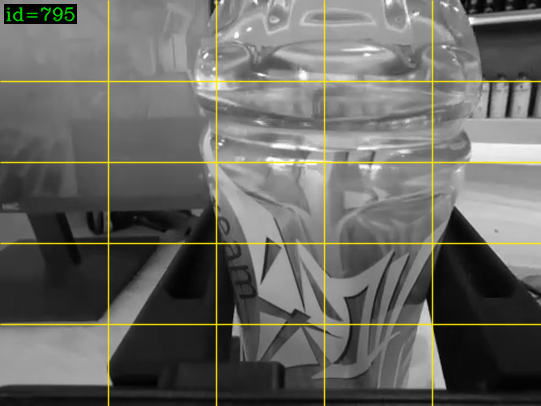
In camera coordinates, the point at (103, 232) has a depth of 589 mm.
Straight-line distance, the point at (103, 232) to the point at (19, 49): 272 mm.
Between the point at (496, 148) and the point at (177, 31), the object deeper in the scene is the point at (177, 31).
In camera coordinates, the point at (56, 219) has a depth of 482 mm.
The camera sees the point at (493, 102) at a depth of 1505 mm.
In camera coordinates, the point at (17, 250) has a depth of 586 mm.
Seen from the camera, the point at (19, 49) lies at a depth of 420 mm.
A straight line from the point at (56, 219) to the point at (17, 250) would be 163 mm long.
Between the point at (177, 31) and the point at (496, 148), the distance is 334 mm.
